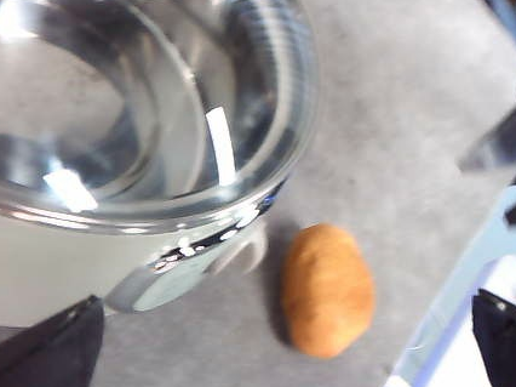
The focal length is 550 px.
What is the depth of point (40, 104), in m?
0.324
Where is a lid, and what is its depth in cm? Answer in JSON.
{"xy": [66, 101], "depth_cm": 33.5}
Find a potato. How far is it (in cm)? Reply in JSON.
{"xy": [326, 277], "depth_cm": 37.4}
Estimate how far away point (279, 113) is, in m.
0.285
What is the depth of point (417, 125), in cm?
58.1
